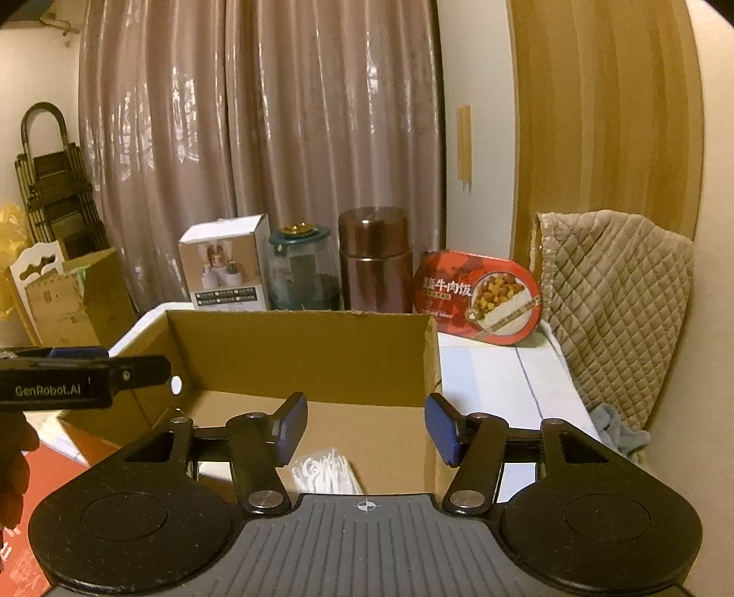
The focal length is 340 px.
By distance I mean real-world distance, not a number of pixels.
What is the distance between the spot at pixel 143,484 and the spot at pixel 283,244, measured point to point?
0.481 m.
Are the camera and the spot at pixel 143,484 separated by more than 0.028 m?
Yes.
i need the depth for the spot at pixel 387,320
0.351 m.
